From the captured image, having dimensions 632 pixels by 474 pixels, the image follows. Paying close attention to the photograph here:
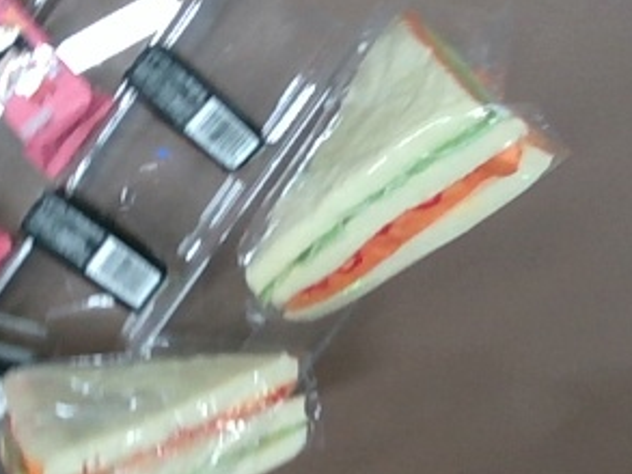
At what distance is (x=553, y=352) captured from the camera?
596 millimetres

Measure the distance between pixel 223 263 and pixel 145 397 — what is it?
0.689 ft

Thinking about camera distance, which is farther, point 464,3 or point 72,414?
point 464,3

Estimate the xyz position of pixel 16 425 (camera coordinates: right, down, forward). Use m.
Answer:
(-0.123, 0.078, 0.328)

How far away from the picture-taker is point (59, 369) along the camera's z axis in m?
0.382

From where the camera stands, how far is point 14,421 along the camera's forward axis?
0.333 metres

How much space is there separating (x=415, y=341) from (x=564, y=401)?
0.117m

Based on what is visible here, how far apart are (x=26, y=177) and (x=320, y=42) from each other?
0.210 m

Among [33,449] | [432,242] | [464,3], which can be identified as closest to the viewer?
[33,449]

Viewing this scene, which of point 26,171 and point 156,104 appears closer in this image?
point 156,104

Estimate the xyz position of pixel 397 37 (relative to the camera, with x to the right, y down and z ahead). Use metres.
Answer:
(0.035, -0.088, 0.375)

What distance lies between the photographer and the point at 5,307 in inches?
20.70

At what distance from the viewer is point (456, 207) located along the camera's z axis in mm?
339

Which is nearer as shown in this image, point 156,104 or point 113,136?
point 156,104

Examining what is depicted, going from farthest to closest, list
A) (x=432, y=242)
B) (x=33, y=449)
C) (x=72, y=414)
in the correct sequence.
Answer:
(x=432, y=242) → (x=72, y=414) → (x=33, y=449)

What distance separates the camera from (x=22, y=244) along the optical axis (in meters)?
0.525

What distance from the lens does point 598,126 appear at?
58.5 cm

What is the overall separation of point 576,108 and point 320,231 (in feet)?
0.966

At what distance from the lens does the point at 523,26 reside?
22.46 inches

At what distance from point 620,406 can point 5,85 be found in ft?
1.530

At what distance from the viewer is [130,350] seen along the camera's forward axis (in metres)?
0.546

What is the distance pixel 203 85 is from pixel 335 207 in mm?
103

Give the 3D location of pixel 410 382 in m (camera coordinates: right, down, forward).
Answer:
(0.064, 0.101, 0.582)
